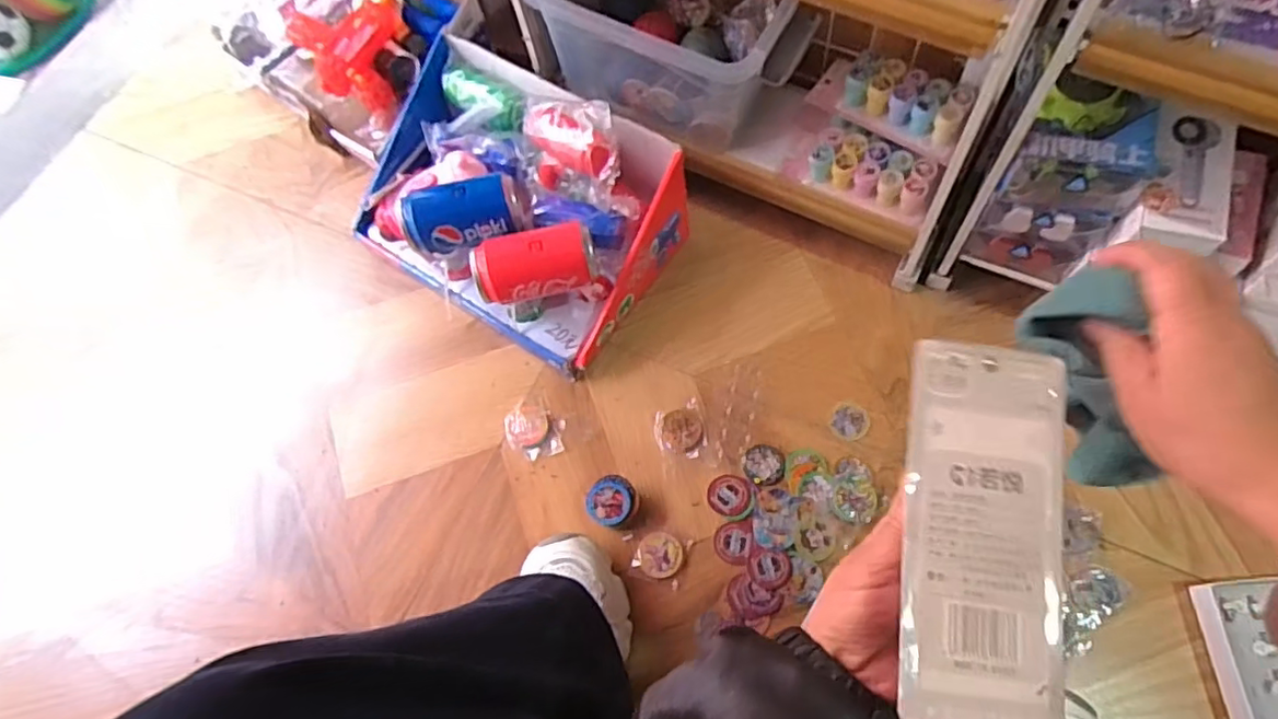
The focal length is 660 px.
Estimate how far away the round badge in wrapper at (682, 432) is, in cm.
74.8
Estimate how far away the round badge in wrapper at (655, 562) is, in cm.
70.5
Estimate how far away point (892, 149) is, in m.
0.671
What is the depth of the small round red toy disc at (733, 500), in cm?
72.2
